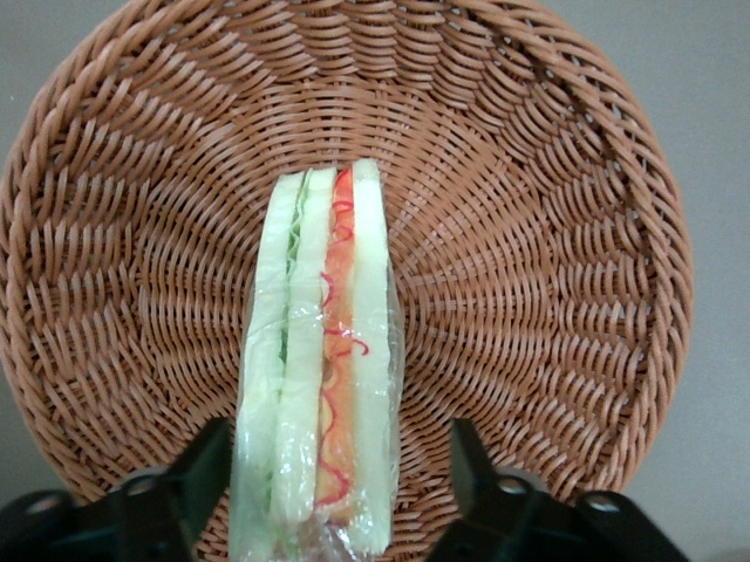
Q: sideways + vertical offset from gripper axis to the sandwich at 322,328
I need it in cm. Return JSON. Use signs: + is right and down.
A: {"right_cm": -0.6, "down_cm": -4.1}
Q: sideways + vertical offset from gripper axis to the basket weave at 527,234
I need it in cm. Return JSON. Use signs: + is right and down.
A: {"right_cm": 8.6, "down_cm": -6.7}
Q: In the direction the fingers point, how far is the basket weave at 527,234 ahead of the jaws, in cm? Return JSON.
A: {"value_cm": 7.0}
